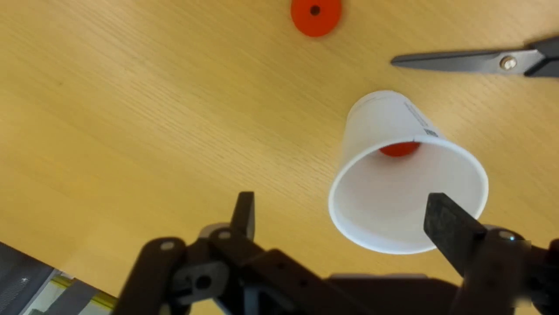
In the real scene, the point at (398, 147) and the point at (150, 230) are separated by 11.9 in, point to point.
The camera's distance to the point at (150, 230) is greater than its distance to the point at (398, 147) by 4.4 in.
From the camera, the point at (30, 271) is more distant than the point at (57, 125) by 6.4 in.
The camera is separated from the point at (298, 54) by 10.2 in.
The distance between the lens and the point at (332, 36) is 9.8 in.
